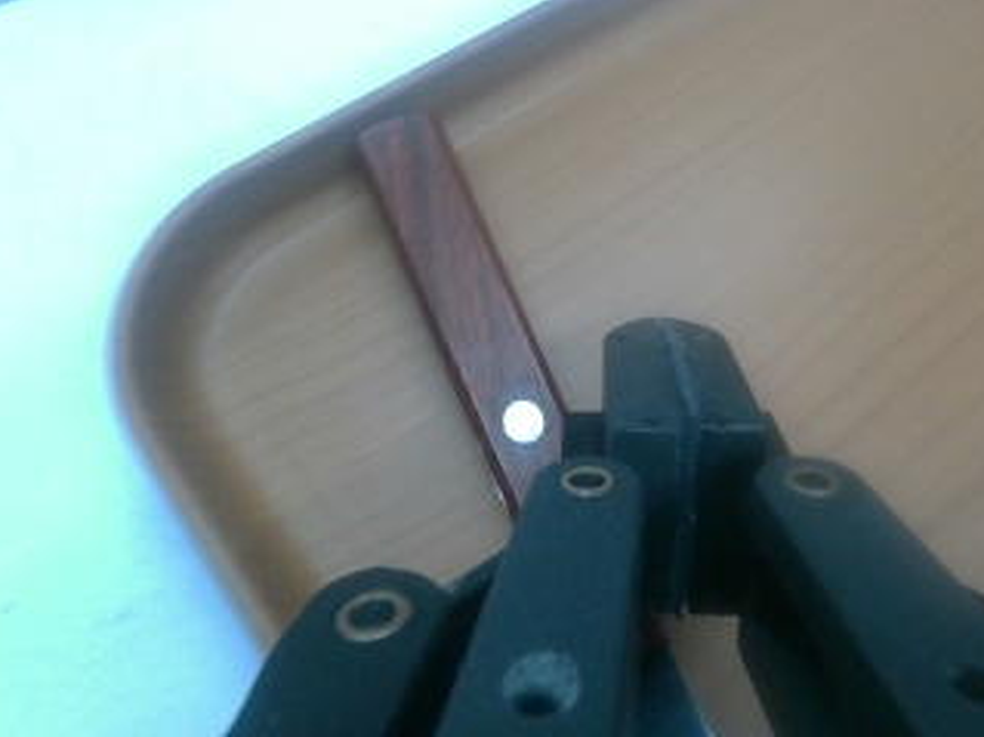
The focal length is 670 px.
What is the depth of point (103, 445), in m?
0.107
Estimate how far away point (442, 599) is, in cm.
6.0
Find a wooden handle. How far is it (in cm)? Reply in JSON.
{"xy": [464, 306], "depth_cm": 9.6}
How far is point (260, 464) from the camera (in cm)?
10.6
